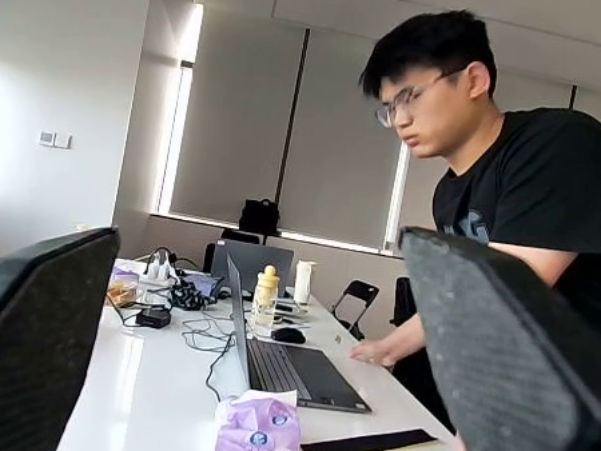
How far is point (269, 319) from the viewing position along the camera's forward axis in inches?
48.26

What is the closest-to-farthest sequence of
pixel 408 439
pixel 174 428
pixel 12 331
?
1. pixel 12 331
2. pixel 174 428
3. pixel 408 439

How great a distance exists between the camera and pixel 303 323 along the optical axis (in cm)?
133.5

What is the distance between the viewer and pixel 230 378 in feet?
2.63

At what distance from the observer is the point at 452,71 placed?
79.3 cm

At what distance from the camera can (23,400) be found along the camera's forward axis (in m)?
0.07

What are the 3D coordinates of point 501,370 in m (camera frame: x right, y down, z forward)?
(0.032, 0.023, 0.069)

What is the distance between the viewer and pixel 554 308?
66mm

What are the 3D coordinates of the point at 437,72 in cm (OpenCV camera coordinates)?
(26.0, -29.3, 79.3)

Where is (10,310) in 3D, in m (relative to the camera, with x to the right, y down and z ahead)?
(-0.046, 0.013, 0.061)

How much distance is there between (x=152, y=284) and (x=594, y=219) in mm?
1220

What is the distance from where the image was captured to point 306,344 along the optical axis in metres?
1.12

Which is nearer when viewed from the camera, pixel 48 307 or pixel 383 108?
pixel 48 307

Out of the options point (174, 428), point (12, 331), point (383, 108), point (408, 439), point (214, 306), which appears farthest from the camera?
point (214, 306)

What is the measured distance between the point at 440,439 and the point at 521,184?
471 mm

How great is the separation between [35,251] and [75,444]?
0.57m

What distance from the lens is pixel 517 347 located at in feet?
0.21

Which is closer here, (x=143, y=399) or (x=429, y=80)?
(x=143, y=399)

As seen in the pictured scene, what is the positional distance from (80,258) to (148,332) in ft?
3.30

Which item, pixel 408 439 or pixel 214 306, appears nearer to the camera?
pixel 408 439

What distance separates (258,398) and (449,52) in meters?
0.70

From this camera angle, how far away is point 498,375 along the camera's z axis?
7.0 centimetres

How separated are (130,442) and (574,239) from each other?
2.439 ft
